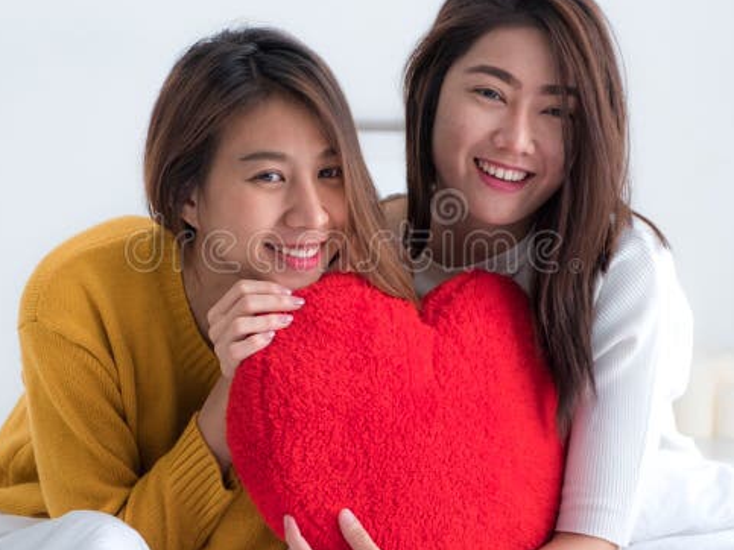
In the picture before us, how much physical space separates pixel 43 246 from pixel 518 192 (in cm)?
156

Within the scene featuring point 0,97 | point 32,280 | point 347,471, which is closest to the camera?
point 347,471

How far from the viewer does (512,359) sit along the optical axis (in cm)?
122

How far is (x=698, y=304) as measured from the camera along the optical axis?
9.26 feet

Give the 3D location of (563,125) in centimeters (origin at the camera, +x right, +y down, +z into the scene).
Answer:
(22, -17, 128)

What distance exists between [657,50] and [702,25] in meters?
0.13

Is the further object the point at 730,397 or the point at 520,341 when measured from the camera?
the point at 730,397

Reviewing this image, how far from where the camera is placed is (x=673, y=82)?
273 centimetres

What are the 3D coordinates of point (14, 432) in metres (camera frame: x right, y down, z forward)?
(-0.47, 0.21, 1.51)

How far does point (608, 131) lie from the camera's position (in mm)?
1251

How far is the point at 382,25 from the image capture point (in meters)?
2.62

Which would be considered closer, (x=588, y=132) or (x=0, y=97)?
(x=588, y=132)

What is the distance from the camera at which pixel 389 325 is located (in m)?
1.18

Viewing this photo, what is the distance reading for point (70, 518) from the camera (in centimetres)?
106

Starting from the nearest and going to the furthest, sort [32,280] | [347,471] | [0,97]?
[347,471] < [32,280] < [0,97]

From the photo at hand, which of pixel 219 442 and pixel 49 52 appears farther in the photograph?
pixel 49 52

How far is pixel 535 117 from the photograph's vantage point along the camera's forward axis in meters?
1.29

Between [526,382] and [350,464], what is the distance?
0.23 meters

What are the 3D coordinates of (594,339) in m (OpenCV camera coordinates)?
(0.25, 0.07, 1.27)

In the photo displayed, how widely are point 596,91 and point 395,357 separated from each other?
0.37 m

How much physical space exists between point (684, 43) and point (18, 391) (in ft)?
5.87

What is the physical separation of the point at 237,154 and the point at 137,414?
343 millimetres

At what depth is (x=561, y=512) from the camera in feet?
4.01
